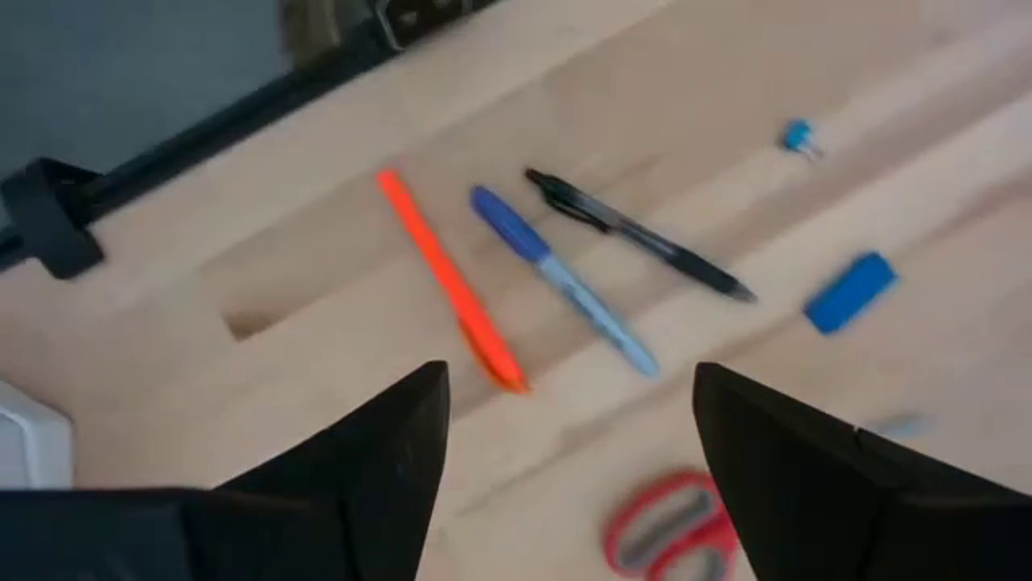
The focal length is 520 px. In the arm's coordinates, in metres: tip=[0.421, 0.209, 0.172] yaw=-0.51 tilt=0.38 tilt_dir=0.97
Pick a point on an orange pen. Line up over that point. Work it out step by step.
Orange pen: at (486, 339)
Going straight down, the gripper lands at: (525, 331)
Offset right in the image: about -0.021 m
Offset up in the image: about -0.005 m
Image right, in the arm's axes = (cos(yaw), sin(yaw)) = (cos(-0.51), sin(-0.51)) = (0.873, -0.488)
Image up, in the arm's axes = (-sin(yaw), cos(yaw)) = (0.488, 0.873)
Move = offset right * image right + offset up * image up = -0.021 * (0.873, -0.488) + (-0.005) * (0.488, 0.873) = (-0.021, 0.006) m
Target = tip + move = (0.421, 0.209) + (-0.021, 0.006) = (0.400, 0.215) m
Length of the move = sqrt((-0.021)^2 + 0.006^2) = 0.022 m
Lined up to begin with (within 0.02 m)? 0.022 >= 0.02, so no
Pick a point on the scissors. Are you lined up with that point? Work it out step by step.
Scissors: at (671, 539)
Going straight down, the gripper lands at: (525, 331)
Offset right in the image: about 0.083 m
Offset up in the image: about -0.117 m
Image right, in the arm's axes = (cos(yaw), sin(yaw)) = (cos(-0.51), sin(-0.51)) = (0.873, -0.488)
Image up, in the arm's axes = (-sin(yaw), cos(yaw)) = (0.488, 0.873)
Move = offset right * image right + offset up * image up = 0.083 * (0.873, -0.488) + (-0.117) * (0.488, 0.873) = (0.015, -0.143) m
Target = tip + move = (0.421, 0.209) + (0.015, -0.143) = (0.436, 0.066) m
Length of the move = sqrt(0.015^2 + (-0.143)^2) = 0.144 m
Lined up (within 0.02 m)? 0.144 >= 0.02, so no
